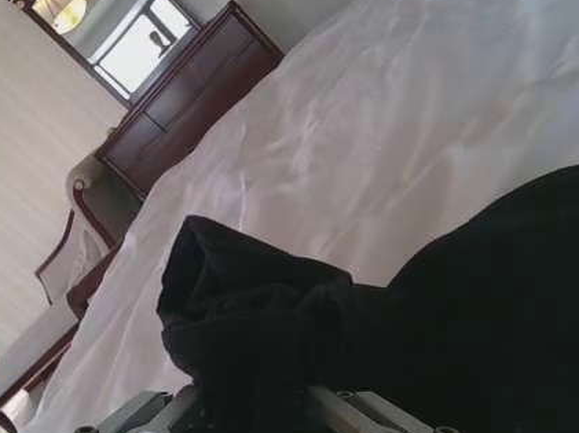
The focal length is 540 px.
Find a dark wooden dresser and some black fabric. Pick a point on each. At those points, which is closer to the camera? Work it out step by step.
Dark wooden dresser: pixel (228, 58), depth ≈ 287.9 cm
Black fabric: pixel (574, 278), depth ≈ 21.2 cm
Compare the depths: 21.2 < 287.9
Closer to the camera: black fabric
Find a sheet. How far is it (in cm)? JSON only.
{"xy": [499, 61], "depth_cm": 44.7}
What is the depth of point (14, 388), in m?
3.564
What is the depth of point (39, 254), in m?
3.964
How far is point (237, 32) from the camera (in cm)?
282.5
